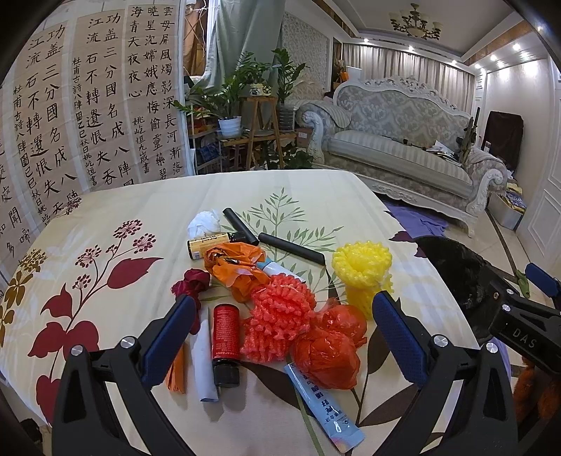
From where the picture was taken, the spot at (323, 192) is about 387 mm away.
The distance from the camera to the spot at (225, 122) is 1192 mm.
The spot at (186, 225) is at a depth of 300 mm.
Of the spot at (399, 321) and the spot at (375, 212), the more remote from the camera is the spot at (375, 212).
